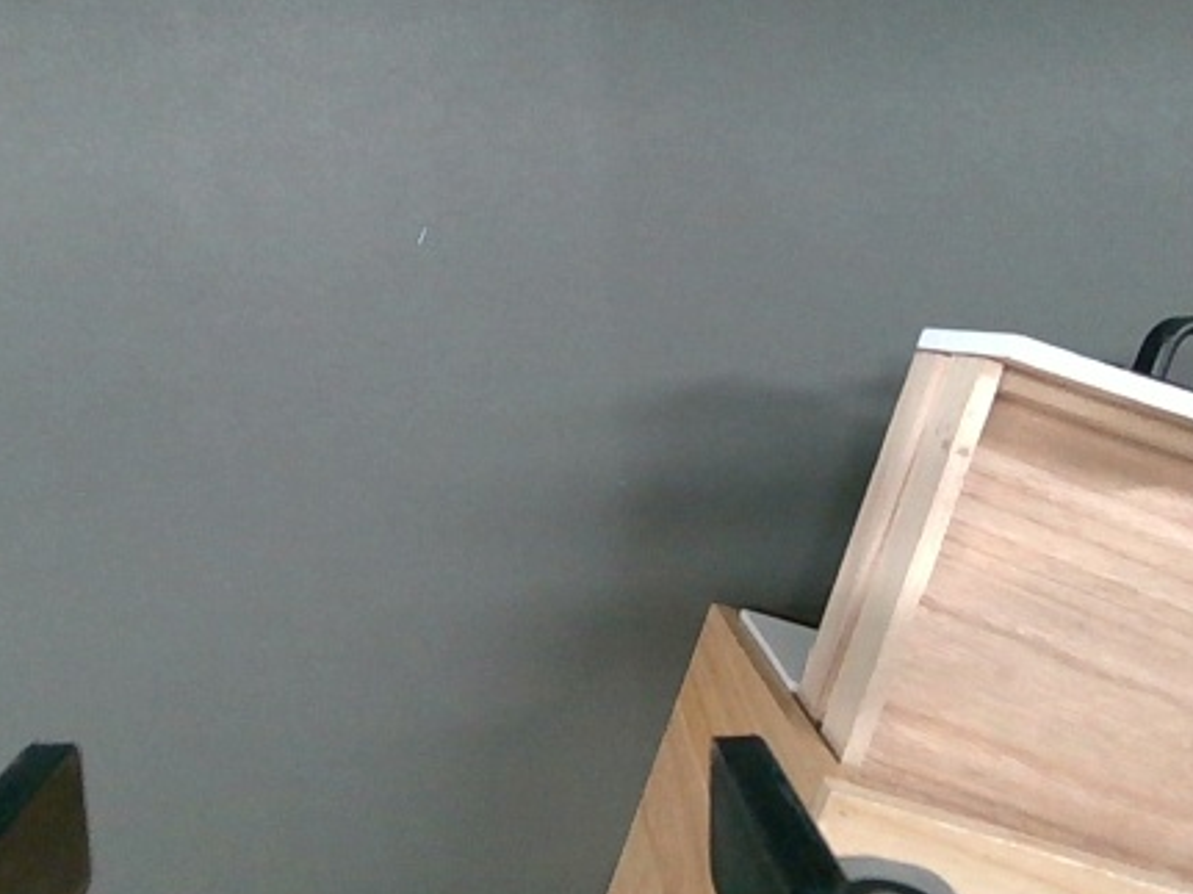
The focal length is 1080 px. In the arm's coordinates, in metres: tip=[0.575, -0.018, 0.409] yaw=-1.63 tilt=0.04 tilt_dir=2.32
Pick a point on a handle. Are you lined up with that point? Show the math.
Handle: at (1161, 344)
Where the gripper would land: (474, 429)
Offset right in the picture ≈ 0.277 m
Offset up in the picture ≈ 0.052 m
Picture right, in the arm's axes = (cos(yaw), sin(yaw)) = (cos(-1.63), sin(-1.63)) = (-0.059, -0.998)
Picture up, in the arm's axes = (-sin(yaw), cos(yaw)) = (0.998, -0.059)
Move = offset right × picture right + offset up × picture up = 0.277 × (-0.059, -0.998) + 0.052 × (0.998, -0.059) = (0.036, -0.280) m
Goal = tip + move = (0.575, -0.018) + (0.036, -0.280) = (0.611, -0.298) m
Length of the move = √(0.036² + (-0.280)²) = 0.282 m
Lined up (within 0.02 m)? 0.282 ≥ 0.02, so no
